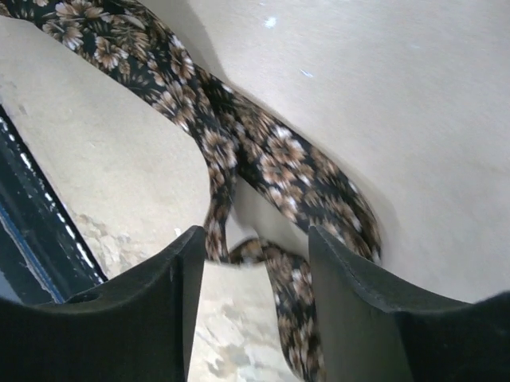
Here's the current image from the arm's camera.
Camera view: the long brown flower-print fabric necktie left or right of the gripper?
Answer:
left
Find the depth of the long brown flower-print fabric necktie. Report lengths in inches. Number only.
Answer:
9.1
